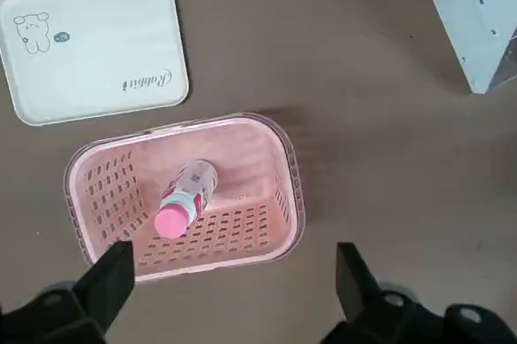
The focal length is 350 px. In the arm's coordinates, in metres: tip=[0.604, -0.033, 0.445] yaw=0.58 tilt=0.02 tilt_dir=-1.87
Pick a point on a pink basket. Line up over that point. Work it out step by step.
Pink basket: at (252, 220)
Spot straight below the gripper: (258, 130)
Error right in the image ≈ -0.009 m
Error up in the image ≈ -0.138 m
Image right, in the arm's axes = (cos(yaw), sin(yaw)) = (cos(0.58), sin(0.58)) = (0.836, 0.548)
Image up, in the arm's axes = (-sin(yaw), cos(yaw)) = (-0.548, 0.836)
Move = error right × image right + error up × image up = -0.009 × (0.836, 0.548) + (-0.138) × (-0.548, 0.836) = (0.068, -0.120) m
New position = tip + move = (0.604, -0.033) + (0.068, -0.120) = (0.672, -0.153) m
Distance to move = √(0.068² + (-0.120)²) = 0.138 m
Lined up before the move (within 0.02 m)? 0.138 ≥ 0.02, so no
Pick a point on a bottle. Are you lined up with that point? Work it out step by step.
Bottle: at (187, 193)
Spot straight below the gripper: (258, 130)
Error right in the image ≈ -0.089 m
Error up in the image ≈ -0.063 m
Image right, in the arm's axes = (cos(yaw), sin(yaw)) = (cos(0.58), sin(0.58)) = (0.836, 0.548)
Image up, in the arm's axes = (-sin(yaw), cos(yaw)) = (-0.548, 0.836)
Move = error right × image right + error up × image up = -0.089 × (0.836, 0.548) + (-0.063) × (-0.548, 0.836) = (-0.040, -0.101) m
New position = tip + move = (0.604, -0.033) + (-0.040, -0.101) = (0.564, -0.134) m
Distance to move = √((-0.040)² + (-0.101)²) = 0.109 m
Lined up (within 0.02 m)? 0.109 ≥ 0.02, so no
